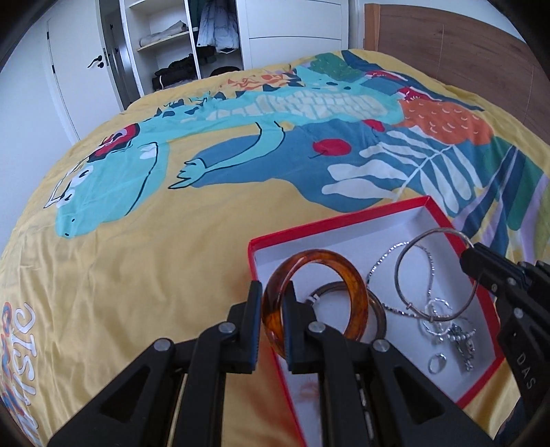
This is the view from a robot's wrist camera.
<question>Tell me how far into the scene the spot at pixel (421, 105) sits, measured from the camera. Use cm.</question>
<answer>36.6 centimetres</answer>
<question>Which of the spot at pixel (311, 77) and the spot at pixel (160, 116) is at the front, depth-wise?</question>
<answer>The spot at pixel (160, 116)</answer>
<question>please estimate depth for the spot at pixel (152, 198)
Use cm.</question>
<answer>26.9 centimetres</answer>
